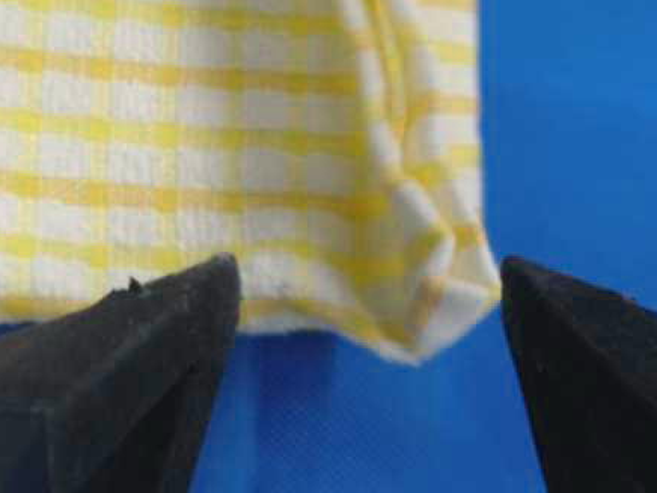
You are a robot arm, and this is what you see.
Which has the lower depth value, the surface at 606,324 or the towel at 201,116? the surface at 606,324
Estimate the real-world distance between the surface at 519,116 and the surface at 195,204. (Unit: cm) 7.9cm
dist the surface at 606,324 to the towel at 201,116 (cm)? 10.5cm
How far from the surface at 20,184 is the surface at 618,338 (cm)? 12.0cm
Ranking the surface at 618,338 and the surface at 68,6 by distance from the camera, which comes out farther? the surface at 68,6
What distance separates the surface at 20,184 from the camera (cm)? 18.6cm
